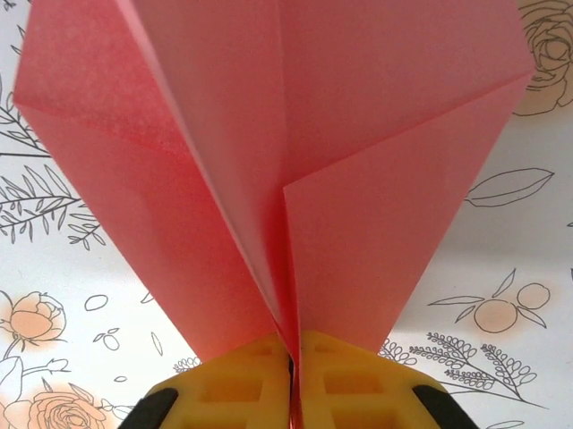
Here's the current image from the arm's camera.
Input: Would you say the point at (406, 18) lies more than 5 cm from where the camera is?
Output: Yes
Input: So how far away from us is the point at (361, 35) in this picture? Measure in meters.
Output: Approx. 0.075 m
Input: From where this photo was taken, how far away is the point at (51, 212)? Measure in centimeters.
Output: Approx. 9.6 cm
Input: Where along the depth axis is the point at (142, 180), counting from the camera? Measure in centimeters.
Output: Approx. 7.6 cm
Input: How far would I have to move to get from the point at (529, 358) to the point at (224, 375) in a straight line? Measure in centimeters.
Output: Approx. 8.8 cm
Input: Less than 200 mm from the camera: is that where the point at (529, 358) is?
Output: Yes
